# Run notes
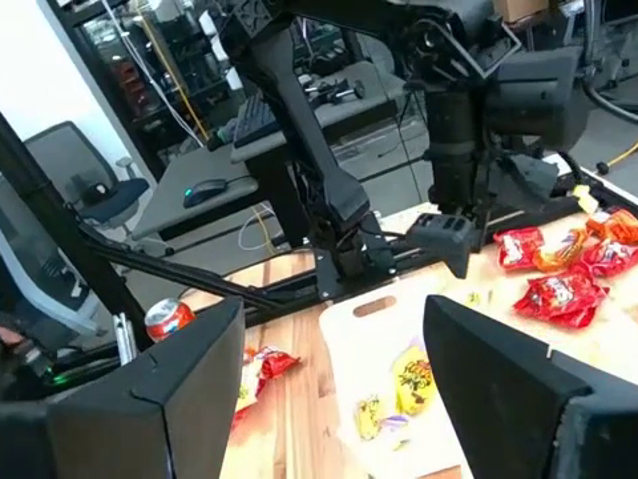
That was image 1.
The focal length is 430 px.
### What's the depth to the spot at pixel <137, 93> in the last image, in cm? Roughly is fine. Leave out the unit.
337

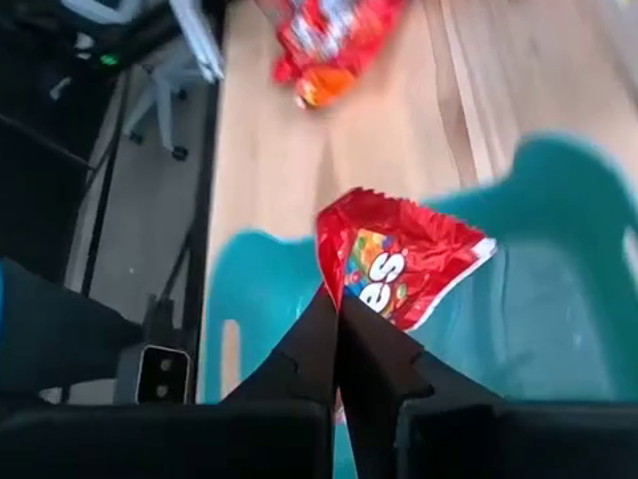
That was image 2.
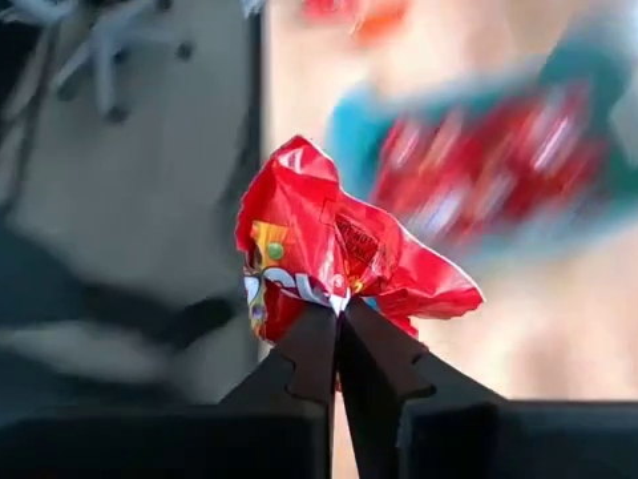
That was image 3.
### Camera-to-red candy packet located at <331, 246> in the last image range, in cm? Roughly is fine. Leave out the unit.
10

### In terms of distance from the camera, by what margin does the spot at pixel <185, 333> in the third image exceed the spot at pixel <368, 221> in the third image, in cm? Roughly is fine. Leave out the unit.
120

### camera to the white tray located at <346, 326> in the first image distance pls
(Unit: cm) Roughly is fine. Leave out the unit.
54

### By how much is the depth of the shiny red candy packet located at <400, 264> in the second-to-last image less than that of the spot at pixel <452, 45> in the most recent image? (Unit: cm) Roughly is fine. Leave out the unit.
30

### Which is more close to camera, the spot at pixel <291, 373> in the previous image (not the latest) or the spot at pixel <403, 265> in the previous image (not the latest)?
spot at pixel <291, 373> in the previous image (not the latest)

